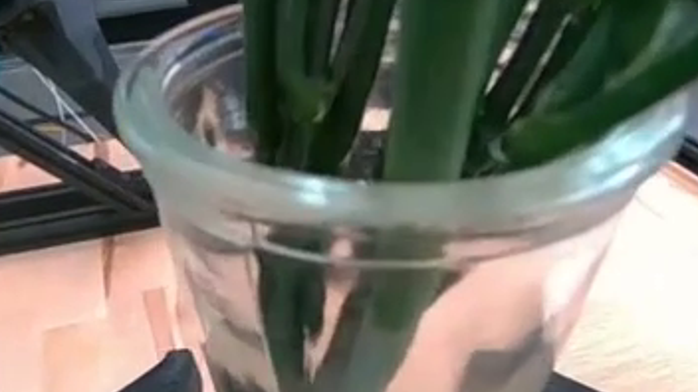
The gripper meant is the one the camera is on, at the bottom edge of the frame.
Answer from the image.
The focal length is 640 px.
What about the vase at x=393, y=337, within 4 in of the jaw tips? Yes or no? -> Yes.
